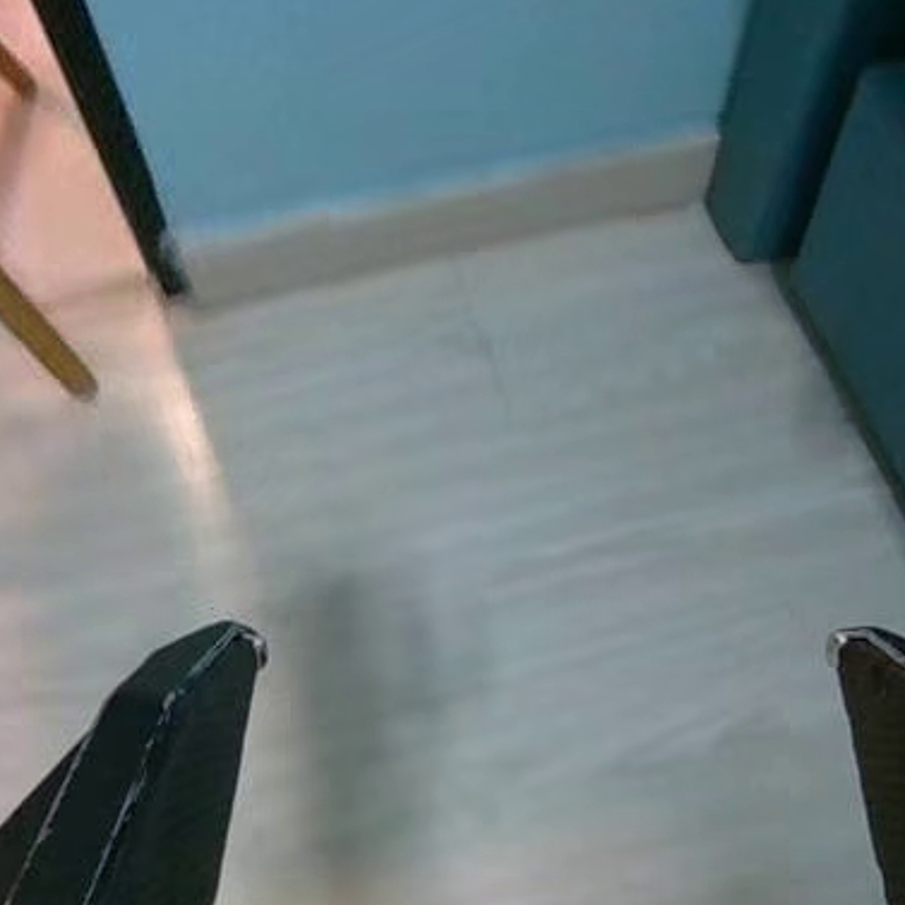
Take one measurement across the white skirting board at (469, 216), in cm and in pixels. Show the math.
Physical size ≈ 42.2 cm
Edges: (186, 272), (711, 170)
Apparent size = √((711 - 186)² + (272 - 170)²) = 535 px
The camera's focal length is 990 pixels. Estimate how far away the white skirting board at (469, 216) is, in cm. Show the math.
Distance from the camera = focal length × physical size / apparent size = 990 × 42.2 / 535 = 78.1 cm
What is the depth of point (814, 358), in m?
0.767
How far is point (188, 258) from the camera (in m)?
0.732
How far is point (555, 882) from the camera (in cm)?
57.4
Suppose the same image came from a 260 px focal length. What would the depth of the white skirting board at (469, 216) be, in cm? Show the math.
Distance from the camera = focal length × physical size / apparent size = 260 × 42.2 / 535 = 20.5 cm
